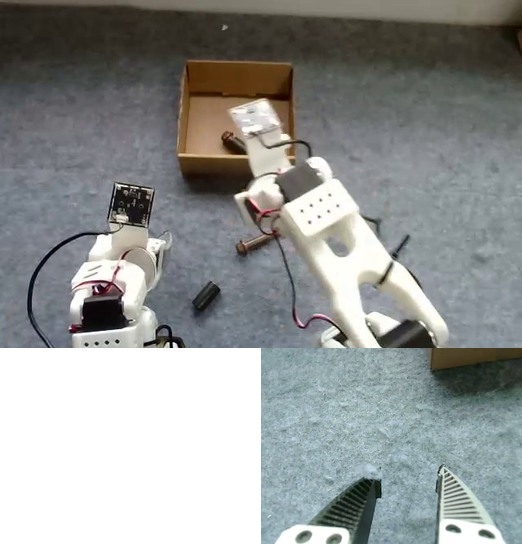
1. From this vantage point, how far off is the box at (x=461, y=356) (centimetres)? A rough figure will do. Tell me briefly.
It's about 15 cm away.
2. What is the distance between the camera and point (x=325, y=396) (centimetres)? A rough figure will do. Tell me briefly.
About 18 cm from the camera.
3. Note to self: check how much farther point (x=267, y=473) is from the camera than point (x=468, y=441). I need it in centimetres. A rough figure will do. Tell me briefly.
Roughly 3 cm farther from the camera.
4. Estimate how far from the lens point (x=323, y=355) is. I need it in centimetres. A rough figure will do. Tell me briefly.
Point (x=323, y=355) sits about 20 cm away.
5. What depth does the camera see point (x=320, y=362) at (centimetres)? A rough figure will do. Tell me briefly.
It's about 20 cm away.
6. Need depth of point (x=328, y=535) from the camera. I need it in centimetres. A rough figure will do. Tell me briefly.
About 7 cm from the camera.
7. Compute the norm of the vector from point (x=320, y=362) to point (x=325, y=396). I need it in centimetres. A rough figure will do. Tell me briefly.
Roughly 4 cm.
